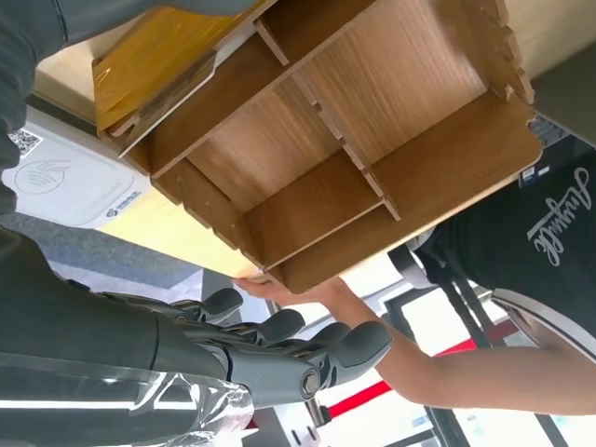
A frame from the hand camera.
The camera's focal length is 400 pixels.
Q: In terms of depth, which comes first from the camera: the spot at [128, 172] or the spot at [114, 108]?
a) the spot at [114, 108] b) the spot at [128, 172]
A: a)
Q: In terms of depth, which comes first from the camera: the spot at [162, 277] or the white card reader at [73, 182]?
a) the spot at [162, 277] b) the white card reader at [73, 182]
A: b)
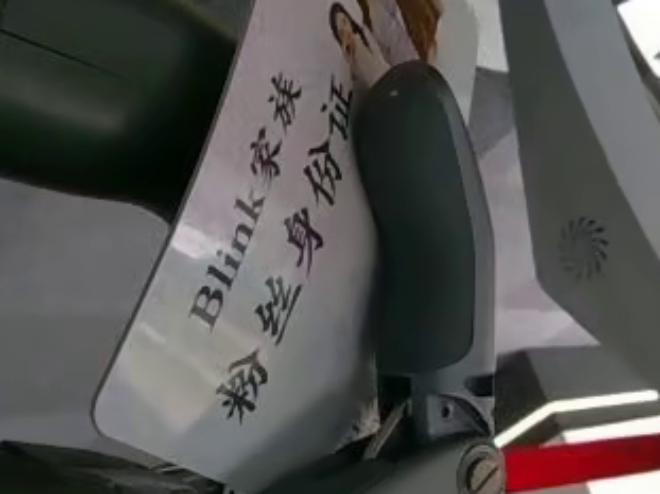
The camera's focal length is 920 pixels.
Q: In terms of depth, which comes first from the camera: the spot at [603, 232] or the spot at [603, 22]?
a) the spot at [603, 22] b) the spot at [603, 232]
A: b)
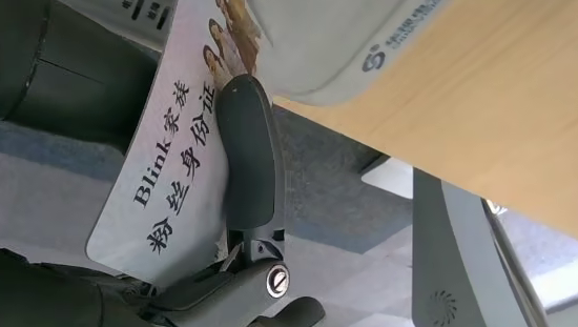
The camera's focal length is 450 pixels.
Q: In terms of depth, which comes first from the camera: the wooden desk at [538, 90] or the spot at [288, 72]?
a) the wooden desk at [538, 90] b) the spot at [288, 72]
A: b)
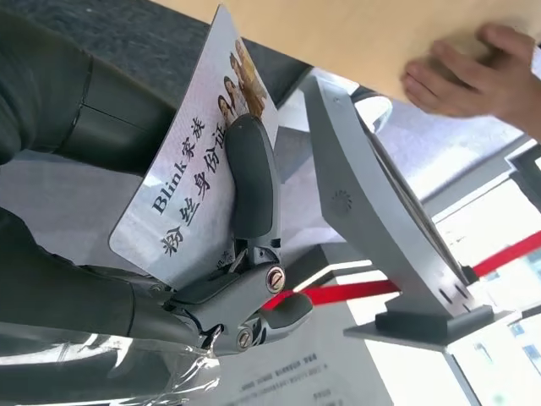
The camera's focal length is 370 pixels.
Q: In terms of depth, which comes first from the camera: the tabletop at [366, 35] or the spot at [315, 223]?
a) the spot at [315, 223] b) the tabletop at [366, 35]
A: b)
